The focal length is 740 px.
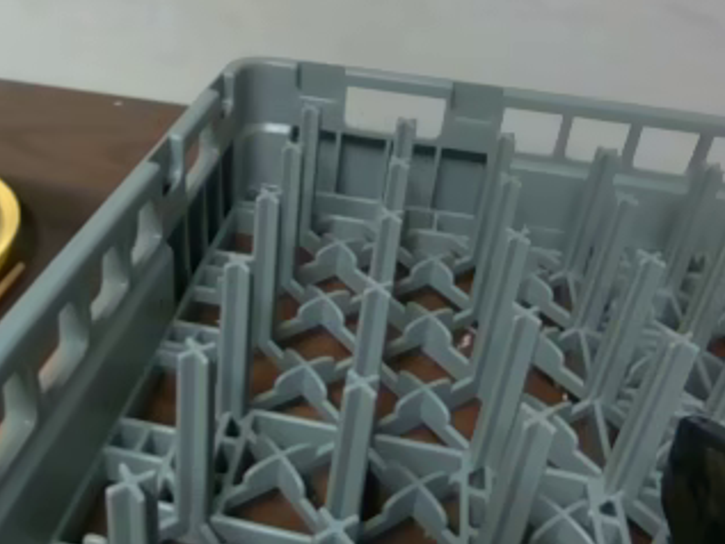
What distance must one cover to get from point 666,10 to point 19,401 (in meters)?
0.504

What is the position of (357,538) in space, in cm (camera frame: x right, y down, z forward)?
(-0.3, 9.6, 27.7)

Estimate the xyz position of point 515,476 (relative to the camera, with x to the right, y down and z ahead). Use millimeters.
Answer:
(48, 65, 250)

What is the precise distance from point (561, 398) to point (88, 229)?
228mm

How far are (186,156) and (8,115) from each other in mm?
301

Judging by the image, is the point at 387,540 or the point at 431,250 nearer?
the point at 387,540

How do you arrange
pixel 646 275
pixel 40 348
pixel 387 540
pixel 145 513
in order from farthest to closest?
1. pixel 646 275
2. pixel 387 540
3. pixel 40 348
4. pixel 145 513

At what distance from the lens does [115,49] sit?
592 millimetres

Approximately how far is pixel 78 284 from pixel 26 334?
0.037 m

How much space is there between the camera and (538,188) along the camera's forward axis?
1.458 feet

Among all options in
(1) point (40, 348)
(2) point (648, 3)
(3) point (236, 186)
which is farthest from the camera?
(2) point (648, 3)

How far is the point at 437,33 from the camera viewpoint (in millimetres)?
562

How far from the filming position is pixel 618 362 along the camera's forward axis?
349 mm

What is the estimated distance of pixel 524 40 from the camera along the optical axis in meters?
0.559

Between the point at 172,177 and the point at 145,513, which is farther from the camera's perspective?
the point at 172,177

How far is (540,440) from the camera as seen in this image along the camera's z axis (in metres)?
0.242

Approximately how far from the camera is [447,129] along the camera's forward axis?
43.3 centimetres

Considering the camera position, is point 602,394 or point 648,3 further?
point 648,3

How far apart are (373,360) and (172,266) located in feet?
0.356

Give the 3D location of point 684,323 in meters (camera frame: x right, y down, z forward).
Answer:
(0.162, 0.025, 0.399)

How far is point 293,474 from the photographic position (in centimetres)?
29.0

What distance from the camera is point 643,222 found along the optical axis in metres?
0.432

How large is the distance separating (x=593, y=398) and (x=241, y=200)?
0.227 m
